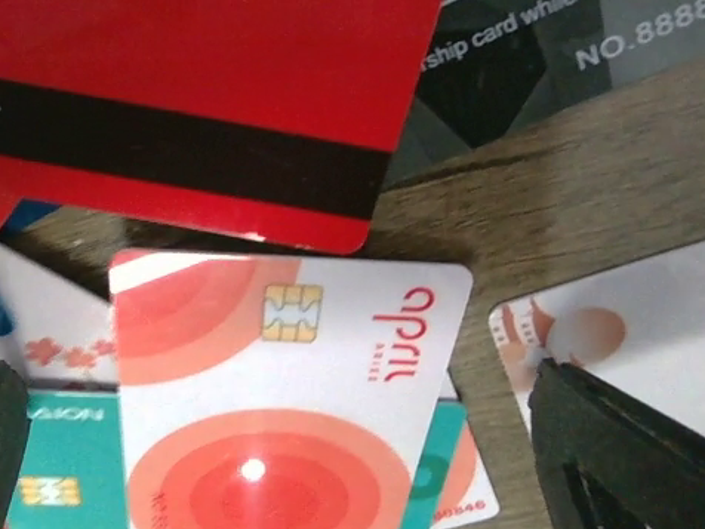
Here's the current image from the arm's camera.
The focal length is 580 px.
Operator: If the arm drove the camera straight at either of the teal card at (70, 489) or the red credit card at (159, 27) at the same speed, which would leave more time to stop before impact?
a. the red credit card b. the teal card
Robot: b.
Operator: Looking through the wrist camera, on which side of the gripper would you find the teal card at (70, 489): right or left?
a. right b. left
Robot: b.
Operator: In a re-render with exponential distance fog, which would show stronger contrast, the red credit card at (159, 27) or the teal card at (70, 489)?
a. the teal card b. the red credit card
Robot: b.
